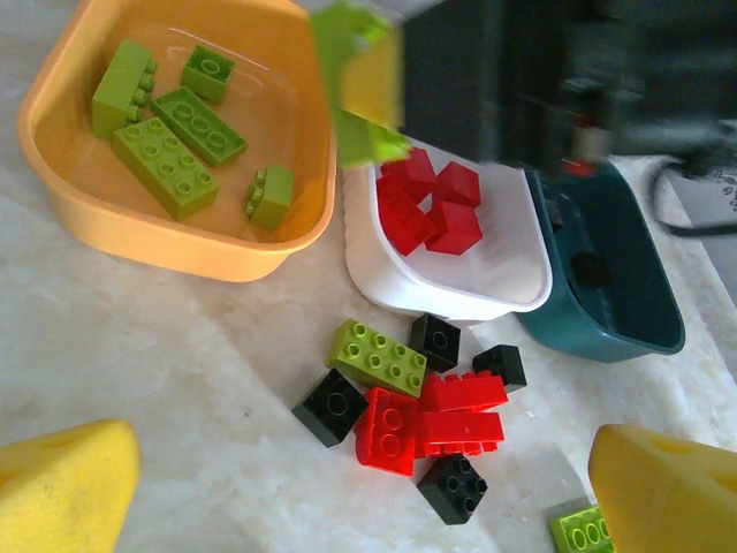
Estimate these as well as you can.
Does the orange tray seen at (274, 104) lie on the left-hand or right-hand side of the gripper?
left
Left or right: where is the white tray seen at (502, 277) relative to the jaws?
right
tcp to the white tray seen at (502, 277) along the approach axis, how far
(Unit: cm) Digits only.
28.4
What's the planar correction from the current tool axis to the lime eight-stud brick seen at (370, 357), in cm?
right 0.4 and down 10.1
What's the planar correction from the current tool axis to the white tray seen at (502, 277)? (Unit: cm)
right 11.9 and down 9.7
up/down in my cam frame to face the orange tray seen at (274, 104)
up
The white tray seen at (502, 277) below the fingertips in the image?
no
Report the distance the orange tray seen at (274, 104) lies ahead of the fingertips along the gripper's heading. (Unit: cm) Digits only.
34.1
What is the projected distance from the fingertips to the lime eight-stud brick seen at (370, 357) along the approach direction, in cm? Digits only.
17.1
